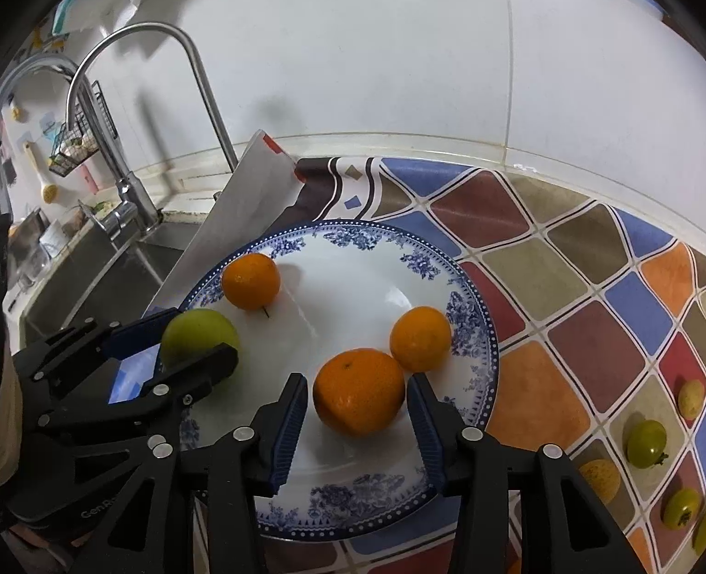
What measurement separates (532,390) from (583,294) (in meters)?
0.10

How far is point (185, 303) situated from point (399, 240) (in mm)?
170

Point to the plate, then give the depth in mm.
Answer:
(477, 318), 150 mm

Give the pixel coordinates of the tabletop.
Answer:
[583, 328]

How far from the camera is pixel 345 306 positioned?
0.18m

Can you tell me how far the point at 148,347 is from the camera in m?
0.14

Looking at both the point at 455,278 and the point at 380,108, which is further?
the point at 380,108

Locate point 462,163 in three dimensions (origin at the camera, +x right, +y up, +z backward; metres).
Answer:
(0.093, 0.107, -0.214)

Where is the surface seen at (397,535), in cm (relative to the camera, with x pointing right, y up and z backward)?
(2.0, -11.2, -9.1)

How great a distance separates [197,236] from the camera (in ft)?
0.65

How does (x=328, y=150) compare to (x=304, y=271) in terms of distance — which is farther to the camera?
(x=328, y=150)

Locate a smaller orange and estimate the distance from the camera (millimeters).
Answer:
(420, 339), 130 millimeters

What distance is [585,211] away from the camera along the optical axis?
0.17 m

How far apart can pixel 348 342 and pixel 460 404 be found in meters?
0.07

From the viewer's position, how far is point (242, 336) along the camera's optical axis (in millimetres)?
177

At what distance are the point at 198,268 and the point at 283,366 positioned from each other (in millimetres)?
115

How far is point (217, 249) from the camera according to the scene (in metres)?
0.21

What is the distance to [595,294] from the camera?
0.16 metres

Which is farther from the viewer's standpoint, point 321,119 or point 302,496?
point 321,119

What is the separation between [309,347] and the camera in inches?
6.50
